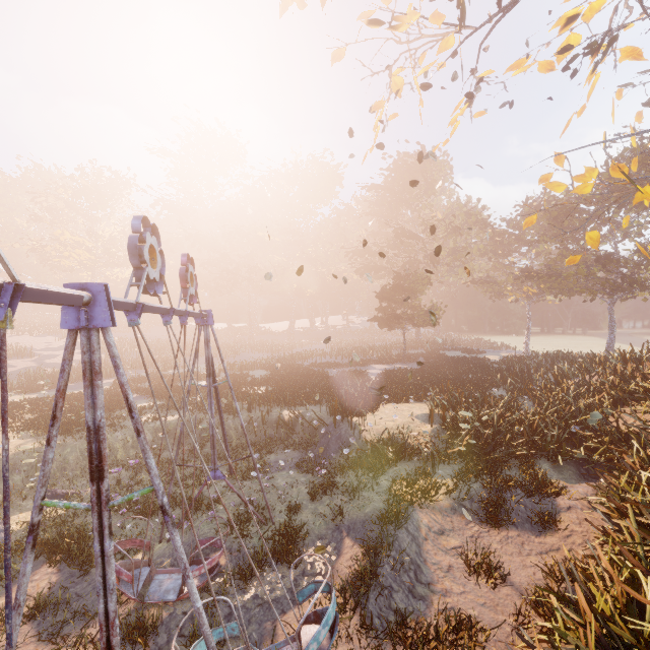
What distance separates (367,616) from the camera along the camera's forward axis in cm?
624

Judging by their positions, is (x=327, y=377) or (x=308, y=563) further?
(x=327, y=377)

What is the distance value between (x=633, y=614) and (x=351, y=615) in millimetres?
4413

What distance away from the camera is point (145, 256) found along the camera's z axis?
448 cm

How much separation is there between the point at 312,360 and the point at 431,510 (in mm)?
29479

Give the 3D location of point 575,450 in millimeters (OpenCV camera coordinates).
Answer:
(8443, 4230, 10961)

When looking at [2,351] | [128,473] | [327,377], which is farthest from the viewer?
[327,377]

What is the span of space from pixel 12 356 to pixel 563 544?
5099 cm

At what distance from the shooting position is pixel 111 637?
10.1ft

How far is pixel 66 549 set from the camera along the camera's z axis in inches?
334

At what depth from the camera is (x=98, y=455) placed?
120 inches

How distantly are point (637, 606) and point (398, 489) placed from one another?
583 cm

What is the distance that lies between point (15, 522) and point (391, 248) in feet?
135

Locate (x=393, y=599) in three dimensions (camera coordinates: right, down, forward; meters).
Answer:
(1.41, 5.65, 6.69)

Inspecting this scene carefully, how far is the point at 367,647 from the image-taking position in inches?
219

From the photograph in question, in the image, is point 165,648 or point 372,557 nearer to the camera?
point 165,648

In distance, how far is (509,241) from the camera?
142 feet

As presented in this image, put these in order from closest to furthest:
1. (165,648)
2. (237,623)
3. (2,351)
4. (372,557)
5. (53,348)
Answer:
(2,351)
(237,623)
(165,648)
(372,557)
(53,348)

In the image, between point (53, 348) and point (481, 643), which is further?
point (53, 348)

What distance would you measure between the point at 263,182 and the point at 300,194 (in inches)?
280

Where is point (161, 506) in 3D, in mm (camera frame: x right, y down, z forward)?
(-1581, 1758, 3152)

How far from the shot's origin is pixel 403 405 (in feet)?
56.2

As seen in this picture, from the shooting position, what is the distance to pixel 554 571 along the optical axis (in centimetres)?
689
